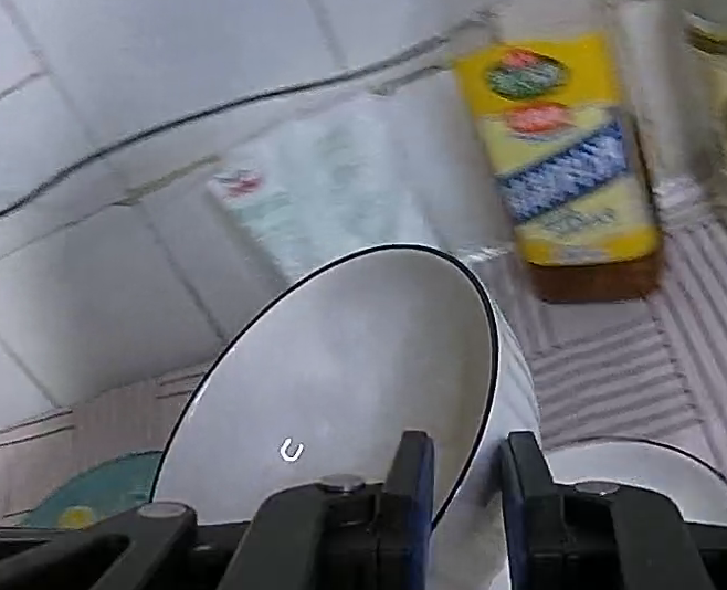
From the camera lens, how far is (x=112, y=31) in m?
0.418

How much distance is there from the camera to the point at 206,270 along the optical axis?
1.701 feet

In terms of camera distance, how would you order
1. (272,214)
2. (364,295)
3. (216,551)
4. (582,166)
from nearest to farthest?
(216,551) < (364,295) < (582,166) < (272,214)

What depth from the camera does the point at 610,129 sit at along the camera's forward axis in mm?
368

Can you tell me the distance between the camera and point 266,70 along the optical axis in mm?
437

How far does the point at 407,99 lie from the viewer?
45.3cm

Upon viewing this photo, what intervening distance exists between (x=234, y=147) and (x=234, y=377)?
0.248 metres

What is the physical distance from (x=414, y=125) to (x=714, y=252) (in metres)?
0.188

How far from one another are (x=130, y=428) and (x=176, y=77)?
0.234 metres

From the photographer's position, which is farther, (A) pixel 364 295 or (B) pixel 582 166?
(B) pixel 582 166

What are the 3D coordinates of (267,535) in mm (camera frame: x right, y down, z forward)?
(-11, 26, 86)

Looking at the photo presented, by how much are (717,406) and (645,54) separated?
0.207 metres

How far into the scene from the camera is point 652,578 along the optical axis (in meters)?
0.073

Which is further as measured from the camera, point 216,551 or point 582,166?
point 582,166

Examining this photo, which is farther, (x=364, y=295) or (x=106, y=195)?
(x=106, y=195)

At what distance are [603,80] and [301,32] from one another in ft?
0.548

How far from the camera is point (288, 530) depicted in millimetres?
88

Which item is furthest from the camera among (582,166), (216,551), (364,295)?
(582,166)

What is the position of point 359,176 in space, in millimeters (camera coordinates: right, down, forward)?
(-2, -63, 432)

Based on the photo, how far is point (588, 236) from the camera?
412 millimetres

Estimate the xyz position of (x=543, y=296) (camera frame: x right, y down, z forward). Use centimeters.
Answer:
(10.3, 0.1, 46.1)

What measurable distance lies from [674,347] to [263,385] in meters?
0.254

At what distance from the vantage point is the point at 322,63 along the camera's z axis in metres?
0.437
